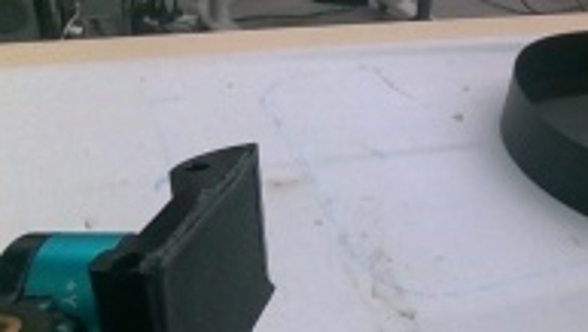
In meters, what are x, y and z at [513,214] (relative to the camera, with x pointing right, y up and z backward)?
(0.093, -0.021, -0.269)

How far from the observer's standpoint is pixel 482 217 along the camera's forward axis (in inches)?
10.53

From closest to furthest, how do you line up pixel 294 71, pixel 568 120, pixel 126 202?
pixel 126 202, pixel 568 120, pixel 294 71

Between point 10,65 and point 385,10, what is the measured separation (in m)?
1.87

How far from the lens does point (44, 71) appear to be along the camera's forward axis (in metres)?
0.36

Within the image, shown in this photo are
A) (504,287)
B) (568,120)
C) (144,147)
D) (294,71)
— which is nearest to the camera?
(504,287)

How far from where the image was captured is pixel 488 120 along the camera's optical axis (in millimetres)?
336

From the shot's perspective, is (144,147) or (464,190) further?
(144,147)

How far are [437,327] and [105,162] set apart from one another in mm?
158

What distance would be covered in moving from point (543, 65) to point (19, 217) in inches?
10.19

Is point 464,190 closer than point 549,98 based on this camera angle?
Yes

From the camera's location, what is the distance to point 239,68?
37.4 cm

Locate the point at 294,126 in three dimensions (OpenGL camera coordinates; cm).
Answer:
(0.2, 1.9, -32.5)

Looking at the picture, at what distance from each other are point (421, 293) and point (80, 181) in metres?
0.14

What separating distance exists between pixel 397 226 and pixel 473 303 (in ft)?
0.16

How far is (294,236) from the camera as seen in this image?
0.26 metres

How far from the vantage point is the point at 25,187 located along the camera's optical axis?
0.927 feet

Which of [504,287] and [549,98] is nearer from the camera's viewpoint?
[504,287]

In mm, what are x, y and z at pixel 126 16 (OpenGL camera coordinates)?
(-372, 343, -1633)

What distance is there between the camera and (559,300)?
8.93 inches

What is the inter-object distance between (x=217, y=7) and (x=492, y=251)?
5.628ft

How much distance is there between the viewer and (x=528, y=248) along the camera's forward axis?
0.25 meters

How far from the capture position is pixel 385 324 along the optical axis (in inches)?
8.63
